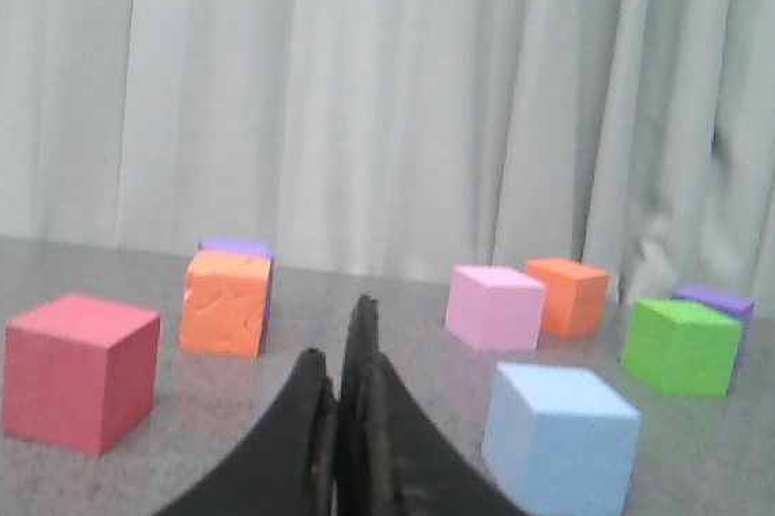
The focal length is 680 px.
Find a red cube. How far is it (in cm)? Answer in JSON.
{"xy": [81, 352], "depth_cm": 35.5}
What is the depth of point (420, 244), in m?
0.811
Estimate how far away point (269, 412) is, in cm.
9.9
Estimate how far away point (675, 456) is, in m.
0.446
